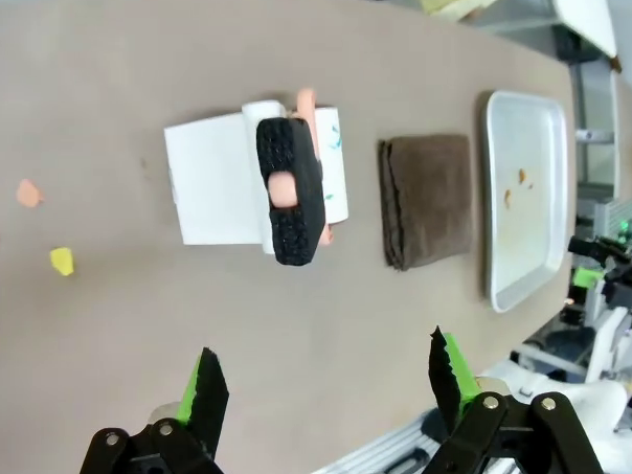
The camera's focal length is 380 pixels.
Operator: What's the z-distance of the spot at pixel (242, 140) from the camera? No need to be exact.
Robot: 267 millimeters
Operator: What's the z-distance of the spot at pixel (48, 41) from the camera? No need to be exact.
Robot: 226 millimeters
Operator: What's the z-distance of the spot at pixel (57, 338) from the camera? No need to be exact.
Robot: 266 millimeters
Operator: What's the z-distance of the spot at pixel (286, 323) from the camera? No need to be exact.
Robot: 387 millimeters
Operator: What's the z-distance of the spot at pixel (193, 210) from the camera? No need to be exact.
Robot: 305 millimeters
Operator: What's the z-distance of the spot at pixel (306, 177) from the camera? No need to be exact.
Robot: 201 millimeters
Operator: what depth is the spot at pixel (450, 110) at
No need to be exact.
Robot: 472 millimeters
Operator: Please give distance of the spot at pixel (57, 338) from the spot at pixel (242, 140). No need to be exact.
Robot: 232 millimeters
